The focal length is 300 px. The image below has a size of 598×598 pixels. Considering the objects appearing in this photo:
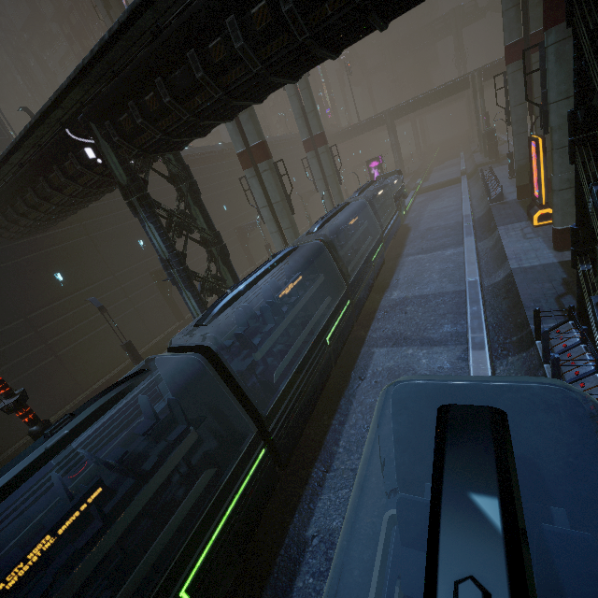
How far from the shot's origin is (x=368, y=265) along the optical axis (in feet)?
58.7

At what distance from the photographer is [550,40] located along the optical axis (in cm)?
1141

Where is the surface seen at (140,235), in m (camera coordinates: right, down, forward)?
(-13.19, -5.25, 24.91)

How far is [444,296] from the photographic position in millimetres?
16750

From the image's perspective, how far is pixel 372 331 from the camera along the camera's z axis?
16.2 m

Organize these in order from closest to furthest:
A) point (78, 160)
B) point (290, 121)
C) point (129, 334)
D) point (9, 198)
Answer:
point (78, 160) < point (9, 198) < point (129, 334) < point (290, 121)

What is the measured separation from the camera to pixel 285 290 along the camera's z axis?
10.4 meters

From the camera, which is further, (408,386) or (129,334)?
(129,334)

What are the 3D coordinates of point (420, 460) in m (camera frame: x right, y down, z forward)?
(1.85, 2.45, 4.54)

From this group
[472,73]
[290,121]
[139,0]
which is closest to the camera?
[139,0]

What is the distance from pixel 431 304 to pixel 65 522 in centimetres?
1648

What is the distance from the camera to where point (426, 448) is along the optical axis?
436 cm

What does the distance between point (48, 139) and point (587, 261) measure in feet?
59.0

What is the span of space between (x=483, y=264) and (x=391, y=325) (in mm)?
7500

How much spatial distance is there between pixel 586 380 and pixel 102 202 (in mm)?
28269

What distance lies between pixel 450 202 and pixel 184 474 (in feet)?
120

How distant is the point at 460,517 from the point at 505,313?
44.7 ft

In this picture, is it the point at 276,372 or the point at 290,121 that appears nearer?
the point at 276,372

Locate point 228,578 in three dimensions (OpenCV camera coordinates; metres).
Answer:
(-1.64, 6.50, 6.94)

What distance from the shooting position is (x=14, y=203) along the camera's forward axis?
1461 cm

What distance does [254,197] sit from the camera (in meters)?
20.6

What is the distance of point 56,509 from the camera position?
5965mm
